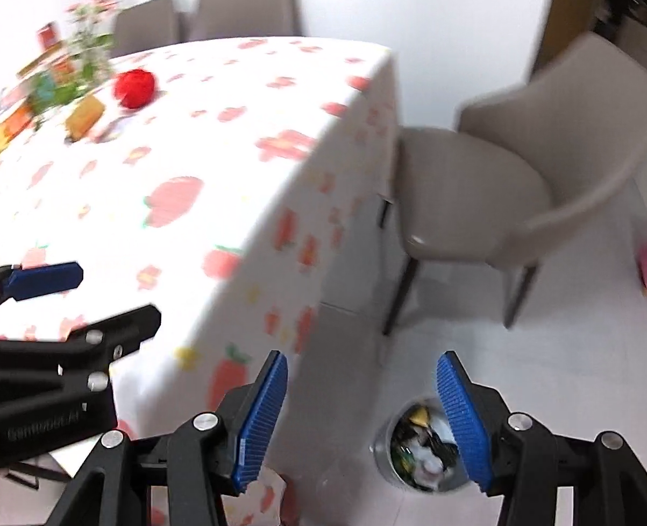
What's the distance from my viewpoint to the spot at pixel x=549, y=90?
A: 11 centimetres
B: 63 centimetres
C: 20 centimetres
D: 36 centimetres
B
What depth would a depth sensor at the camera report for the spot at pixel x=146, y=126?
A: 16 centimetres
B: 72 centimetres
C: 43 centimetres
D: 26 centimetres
C
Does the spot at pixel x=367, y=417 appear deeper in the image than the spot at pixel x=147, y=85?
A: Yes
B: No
A
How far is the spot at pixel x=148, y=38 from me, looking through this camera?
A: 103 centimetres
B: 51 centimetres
A
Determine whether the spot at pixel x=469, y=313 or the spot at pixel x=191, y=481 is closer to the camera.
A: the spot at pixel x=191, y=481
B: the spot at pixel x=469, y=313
A
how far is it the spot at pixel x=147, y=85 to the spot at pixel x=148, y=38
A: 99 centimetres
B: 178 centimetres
A
